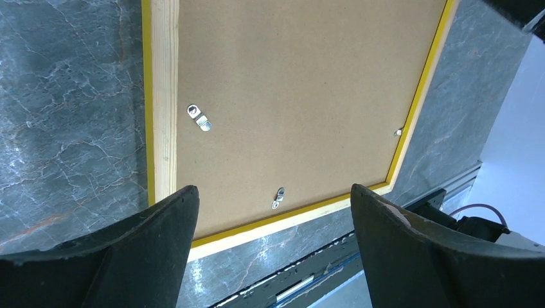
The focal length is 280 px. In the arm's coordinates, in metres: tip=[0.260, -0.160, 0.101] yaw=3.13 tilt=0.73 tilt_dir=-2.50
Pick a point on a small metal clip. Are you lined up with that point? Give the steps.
Small metal clip: at (197, 115)
Going straight down, the gripper lands at: (208, 137)
Gap right in the image ≈ -0.006 m
Gap up in the image ≈ 0.019 m
Image right, in the arm's axes = (cos(yaw), sin(yaw)) = (cos(3.13), sin(3.13)) = (-1.000, 0.012)
Image up, in the arm's axes = (-sin(yaw), cos(yaw)) = (-0.012, -1.000)
Move = gap right · image right + gap up · image up = -0.006 · (-1.000, 0.012) + 0.019 · (-0.012, -1.000) = (0.006, -0.019) m
Goal = tip + move = (0.260, -0.160) + (0.006, -0.019) = (0.266, -0.179) m
Length of the move = √(0.006² + (-0.019)²) = 0.01992 m
Lined up (within 0.02 m)? 0.01992 < 0.02, so yes
